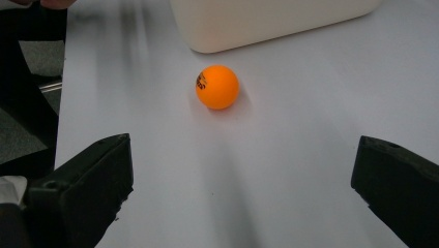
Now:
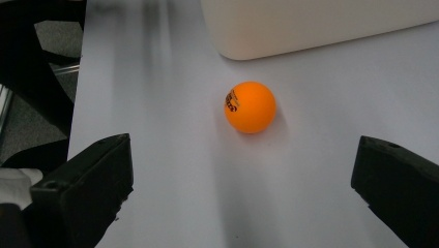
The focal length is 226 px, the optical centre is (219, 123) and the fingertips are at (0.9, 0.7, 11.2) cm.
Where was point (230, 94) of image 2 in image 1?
[199, 76]
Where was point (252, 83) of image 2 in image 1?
[217, 66]
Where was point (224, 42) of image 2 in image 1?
[192, 37]
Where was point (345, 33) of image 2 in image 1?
[293, 25]
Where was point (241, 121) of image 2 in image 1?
[210, 97]
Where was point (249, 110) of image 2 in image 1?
[215, 86]
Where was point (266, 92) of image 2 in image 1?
[230, 73]
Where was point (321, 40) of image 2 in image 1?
[274, 32]
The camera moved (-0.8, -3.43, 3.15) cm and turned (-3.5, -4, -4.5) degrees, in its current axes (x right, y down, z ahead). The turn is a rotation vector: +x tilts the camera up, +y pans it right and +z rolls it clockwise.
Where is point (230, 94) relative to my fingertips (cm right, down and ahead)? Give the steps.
In image 1: (199, 76)
Lens distortion: small
Without the rotation = (199, 76) rotated by (3.5, 4, 4.5) degrees = (219, 61)
Parallax in y = 61 - 94 = -33 px
Pixels from centre = 61 - 123 = -62 px
Depth = (focal length * move down - pixels from centre * move ahead) / parallax = (226 * (-3.43) - (-62) * 3.15) / (-33) = (-775.18 - (-195.3)) / (-33) = -579.88 / (-33) = 17.6 cm
Right of the camera = (x - centre x) * depth / focal length = (230 - 219) * 17.6 / 226 = 0.9 cm
Down from the camera = (y - centre y) * depth / focal length = (94 - 123) * 17.6 / 226 = -2.3 cm
From the fingertips = (right, down, depth) - fingertips = (0.9, -2.3, 17.6) - (0.9, 0.7, 11.2) = (0.0, -3.0, 6.4) cm
Between the fingers? no
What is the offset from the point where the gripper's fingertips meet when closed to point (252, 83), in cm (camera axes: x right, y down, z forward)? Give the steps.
In image 1: (217, 66)
Lens distortion: small
Without the rotation = (217, 66) rotated by (3.5, 4, 4.5) degrees = (238, 52)
Parallax in y = 52 - 83 = -31 px
Pixels from centre = 52 - 123 = -71 px
Depth = (focal length * move down - pixels from centre * move ahead) / parallax = (226 * (-3.43) - (-71) * 3.15) / (-31) = (-775.18 - (-223.65)) / (-31) = -551.53 / (-31) = 17.8 cm
Right of the camera = (x - centre x) * depth / focal length = (252 - 219) * 17.8 / 226 = 2.6 cm
Down from the camera = (y - centre y) * depth / focal length = (83 - 123) * 17.8 / 226 = -3.2 cm
From the fingertips = (right, down, depth) - fingertips = (2.6, -3.2, 17.8) - (0.9, 0.7, 11.2) = (1.7, -3.9, 6.6) cm
Between the fingers? no
